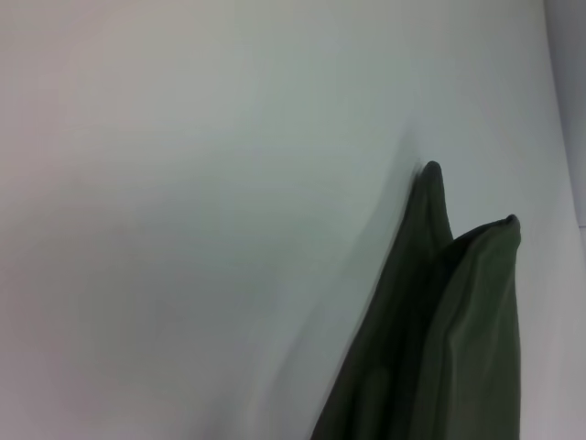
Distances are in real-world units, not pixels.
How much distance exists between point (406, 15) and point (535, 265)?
0.36 metres

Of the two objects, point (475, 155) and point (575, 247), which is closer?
point (475, 155)

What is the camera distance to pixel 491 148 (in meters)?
0.45

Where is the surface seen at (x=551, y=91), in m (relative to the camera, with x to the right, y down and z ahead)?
(0.363, -0.182, 0.774)

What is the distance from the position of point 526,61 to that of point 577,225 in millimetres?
397

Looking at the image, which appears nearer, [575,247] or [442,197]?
[442,197]

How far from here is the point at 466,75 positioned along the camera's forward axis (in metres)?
0.41

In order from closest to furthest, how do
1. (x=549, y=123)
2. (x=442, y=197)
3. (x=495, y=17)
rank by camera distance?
(x=442, y=197) < (x=495, y=17) < (x=549, y=123)

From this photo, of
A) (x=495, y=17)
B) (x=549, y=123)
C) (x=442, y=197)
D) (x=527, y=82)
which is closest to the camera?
(x=442, y=197)

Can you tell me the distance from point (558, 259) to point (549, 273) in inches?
3.35

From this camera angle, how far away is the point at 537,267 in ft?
1.90

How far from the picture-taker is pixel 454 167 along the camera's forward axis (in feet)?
1.20

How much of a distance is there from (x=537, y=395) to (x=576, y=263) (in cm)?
40.0

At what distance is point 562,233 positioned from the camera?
75.9 cm

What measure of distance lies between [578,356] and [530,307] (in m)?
0.33

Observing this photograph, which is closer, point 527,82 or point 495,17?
point 495,17

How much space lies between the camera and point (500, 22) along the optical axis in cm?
52.0

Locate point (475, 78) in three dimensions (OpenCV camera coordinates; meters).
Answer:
(0.144, -0.111, 0.428)

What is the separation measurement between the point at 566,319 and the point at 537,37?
361 mm

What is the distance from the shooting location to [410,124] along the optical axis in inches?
12.15

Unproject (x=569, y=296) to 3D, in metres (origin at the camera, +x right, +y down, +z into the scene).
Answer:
(0.382, 0.098, 0.763)

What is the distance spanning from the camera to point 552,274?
26.09 inches

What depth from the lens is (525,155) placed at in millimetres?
571
